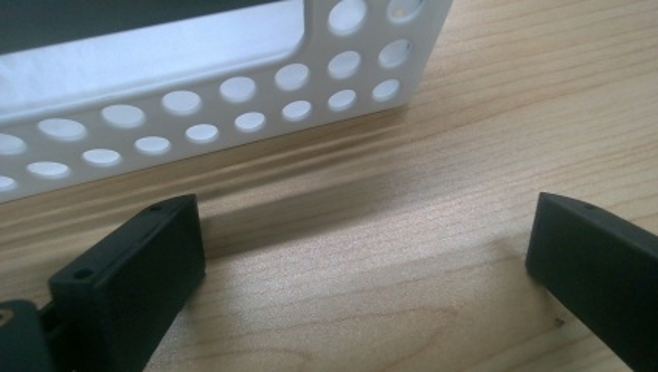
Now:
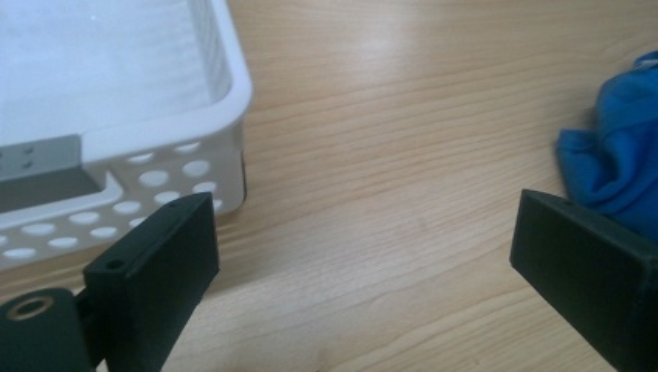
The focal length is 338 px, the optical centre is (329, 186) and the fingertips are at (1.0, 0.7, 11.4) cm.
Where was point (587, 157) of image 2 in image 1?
out of view
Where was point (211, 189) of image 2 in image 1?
[397, 59]
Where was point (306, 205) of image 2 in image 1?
[492, 103]
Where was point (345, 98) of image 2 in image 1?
out of view
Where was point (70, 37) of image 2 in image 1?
out of view
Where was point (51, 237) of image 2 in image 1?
[194, 122]
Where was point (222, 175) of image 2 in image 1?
[423, 33]
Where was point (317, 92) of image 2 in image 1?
out of view
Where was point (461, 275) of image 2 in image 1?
out of view
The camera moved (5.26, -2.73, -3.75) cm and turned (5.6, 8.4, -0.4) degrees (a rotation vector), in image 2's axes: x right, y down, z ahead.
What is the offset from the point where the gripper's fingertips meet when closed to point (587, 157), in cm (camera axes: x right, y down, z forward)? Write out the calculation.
Same point in image 1: out of view, so can't triangulate
Depth: about 18.8 cm
Right of the camera: about 14.5 cm
Down from the camera: about -1.6 cm
From the fingertips = (right, down, depth) - fingertips = (14.5, -1.6, 18.8) - (1.0, 0.7, 11.4) = (13.5, -2.3, 7.4) cm
Between the fingers? no
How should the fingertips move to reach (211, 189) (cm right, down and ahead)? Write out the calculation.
Same point in image 1: (397, 59)
Lens distortion: small
Corrected for the turn = (397, 59) rotated by (-5.6, -8.4, 0.4) degrees = (346, 98)
Disparity in x = 346 - 211 = 135 px
Pixels from centre = 346 - 329 = 17 px
Depth = (focal length * move right - pixels from centre * move ahead) / disparity = (338 * 5.26 - 17 * (-3.75)) / 135 = (1777.88 - (-63.75)) / 135 = 1841.63 / 135 = 13.6 cm
Right of the camera = (x - centre x) * depth / focal length = (211 - 329) * 13.6 / 338 = -4.7 cm
Down from the camera = (y - centre y) * depth / focal length = (189 - 186) * 13.6 / 338 = 0.1 cm
From the fingertips = (right, down, depth) - fingertips = (-4.7, 0.1, 13.6) - (1.0, 0.7, 11.4) = (-5.7, -0.6, 2.2) cm
Between the fingers? no
